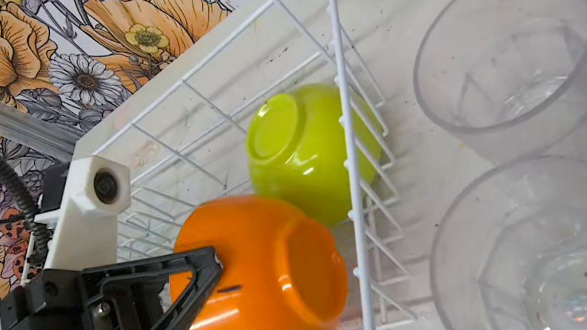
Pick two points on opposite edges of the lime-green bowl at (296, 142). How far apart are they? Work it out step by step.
Physical size ≈ 7.0 cm
Edges: (249, 161), (346, 152)
Size in pixels = √((346 - 249)² + (161 - 152)²) = 97 px
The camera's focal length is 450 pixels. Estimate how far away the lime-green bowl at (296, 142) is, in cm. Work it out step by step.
Depth = focal length × physical size / size in pixels = 450 × 7.0 / 97 = 32.5 cm
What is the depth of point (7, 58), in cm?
73.6
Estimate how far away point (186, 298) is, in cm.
21.9
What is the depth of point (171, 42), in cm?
69.7
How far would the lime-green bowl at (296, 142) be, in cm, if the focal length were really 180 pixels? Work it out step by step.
Depth = focal length × physical size / size in pixels = 180 × 7.0 / 97 = 13.0 cm
